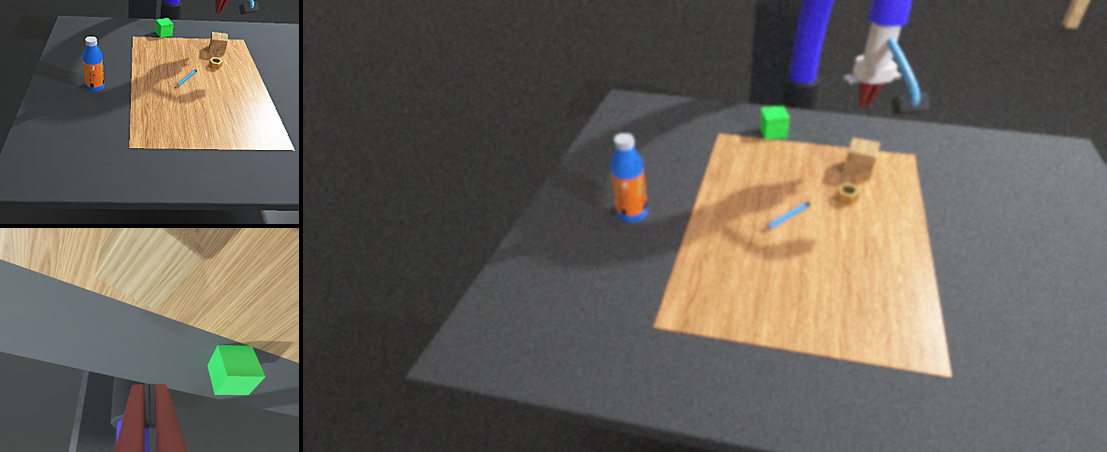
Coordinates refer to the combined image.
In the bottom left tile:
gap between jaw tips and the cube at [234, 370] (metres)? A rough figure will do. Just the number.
0.18

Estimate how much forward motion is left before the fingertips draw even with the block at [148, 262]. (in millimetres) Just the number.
68

